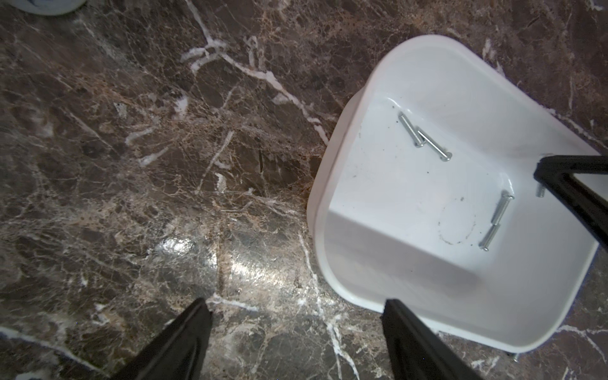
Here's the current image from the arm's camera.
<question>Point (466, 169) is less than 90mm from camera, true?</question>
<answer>no</answer>
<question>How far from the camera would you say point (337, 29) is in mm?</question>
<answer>176</answer>
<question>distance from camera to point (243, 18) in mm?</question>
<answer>160</answer>
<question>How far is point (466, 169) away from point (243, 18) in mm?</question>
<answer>243</answer>
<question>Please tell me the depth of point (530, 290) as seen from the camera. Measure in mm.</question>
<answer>203</answer>
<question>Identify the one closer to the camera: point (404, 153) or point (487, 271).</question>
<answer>point (404, 153)</answer>
